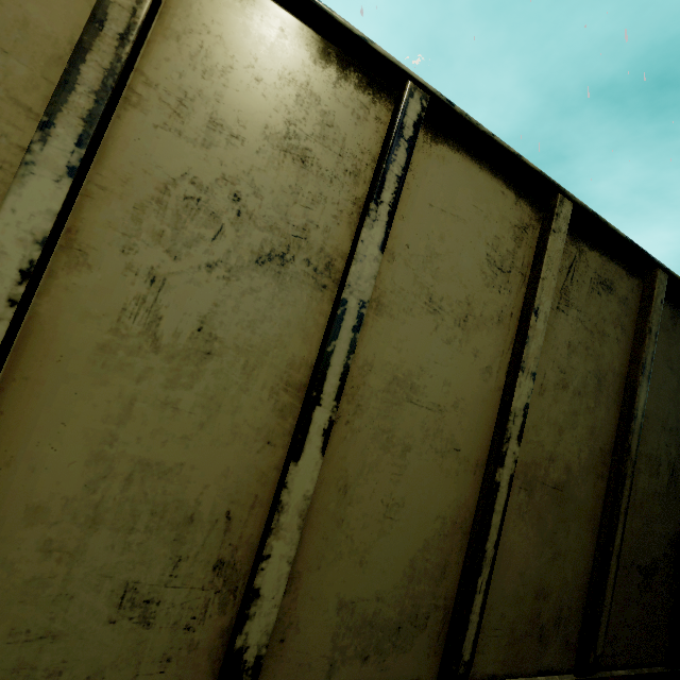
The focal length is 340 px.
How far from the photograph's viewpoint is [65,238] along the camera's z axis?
3.84ft

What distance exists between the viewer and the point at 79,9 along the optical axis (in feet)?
3.91

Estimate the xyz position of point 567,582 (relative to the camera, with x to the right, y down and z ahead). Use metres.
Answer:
(1.46, 1.56, 2.18)

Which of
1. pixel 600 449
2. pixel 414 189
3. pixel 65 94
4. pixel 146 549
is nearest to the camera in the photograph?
pixel 65 94

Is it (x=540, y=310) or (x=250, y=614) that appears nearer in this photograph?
(x=250, y=614)

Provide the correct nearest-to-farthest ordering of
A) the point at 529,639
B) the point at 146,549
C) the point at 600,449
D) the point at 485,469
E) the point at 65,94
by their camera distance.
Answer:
the point at 65,94, the point at 146,549, the point at 485,469, the point at 529,639, the point at 600,449

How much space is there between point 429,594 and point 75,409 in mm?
1842

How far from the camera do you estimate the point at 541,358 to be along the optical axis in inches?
83.0

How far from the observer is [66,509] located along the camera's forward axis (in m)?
1.16

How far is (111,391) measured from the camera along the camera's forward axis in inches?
47.9

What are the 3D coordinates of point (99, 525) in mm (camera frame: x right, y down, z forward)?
(-850, 654, 1200)

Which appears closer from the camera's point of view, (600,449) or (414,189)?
(414,189)

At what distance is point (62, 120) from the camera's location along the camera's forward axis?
3.63 ft

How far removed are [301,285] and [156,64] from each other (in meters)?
0.98

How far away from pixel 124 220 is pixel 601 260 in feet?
9.30

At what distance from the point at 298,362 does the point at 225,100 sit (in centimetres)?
112

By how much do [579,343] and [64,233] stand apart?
2786 millimetres

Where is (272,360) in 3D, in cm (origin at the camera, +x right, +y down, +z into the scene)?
(-29, 9, 145)

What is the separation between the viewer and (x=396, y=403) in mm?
1690

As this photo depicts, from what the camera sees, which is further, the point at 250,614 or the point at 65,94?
the point at 250,614

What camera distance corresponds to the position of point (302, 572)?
4.89ft

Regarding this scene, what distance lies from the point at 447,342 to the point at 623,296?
1.63 metres

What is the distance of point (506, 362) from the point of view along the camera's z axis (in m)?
1.99
